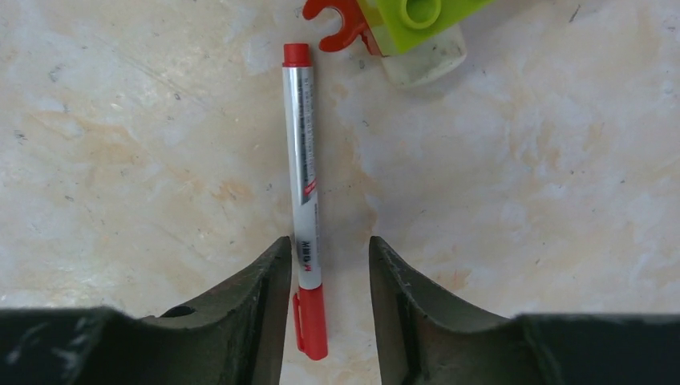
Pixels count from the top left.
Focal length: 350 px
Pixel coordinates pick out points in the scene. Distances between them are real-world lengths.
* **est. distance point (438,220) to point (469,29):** 3.1 inches
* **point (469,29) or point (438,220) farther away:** point (438,220)
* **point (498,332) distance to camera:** 1.5 inches
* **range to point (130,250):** 5.8 inches
